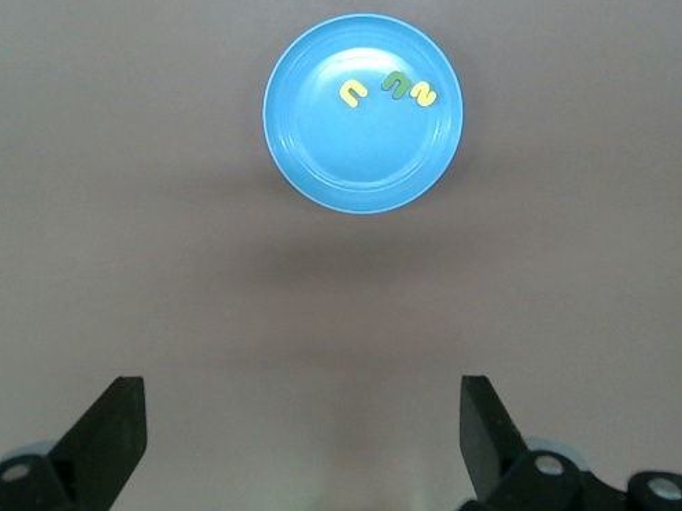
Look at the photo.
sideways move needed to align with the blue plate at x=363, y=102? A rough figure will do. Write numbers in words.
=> right: four centimetres
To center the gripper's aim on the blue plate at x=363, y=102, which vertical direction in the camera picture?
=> up
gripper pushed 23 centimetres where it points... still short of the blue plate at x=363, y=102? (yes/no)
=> yes
